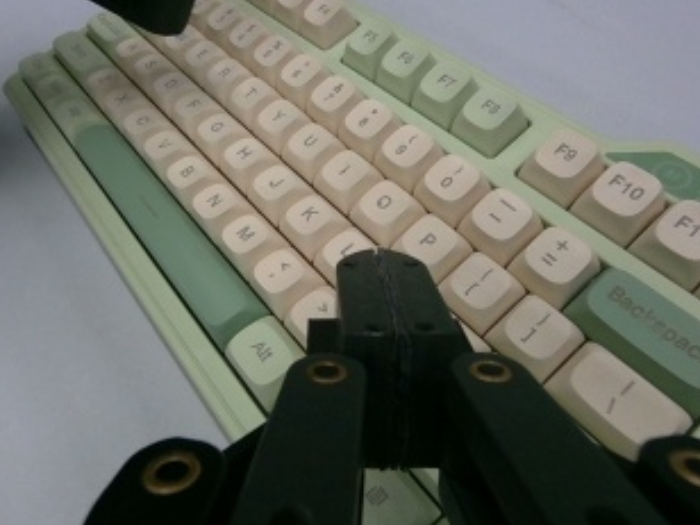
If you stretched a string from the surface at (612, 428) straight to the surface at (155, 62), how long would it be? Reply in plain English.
Just about 212 millimeters.
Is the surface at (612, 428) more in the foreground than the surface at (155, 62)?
yep
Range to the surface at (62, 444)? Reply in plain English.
Its depth is about 158 millimeters.
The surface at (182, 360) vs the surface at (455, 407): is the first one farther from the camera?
yep
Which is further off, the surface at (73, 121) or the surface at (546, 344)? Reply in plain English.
the surface at (73, 121)
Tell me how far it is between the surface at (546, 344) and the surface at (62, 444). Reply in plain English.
Roughly 151 millimeters.
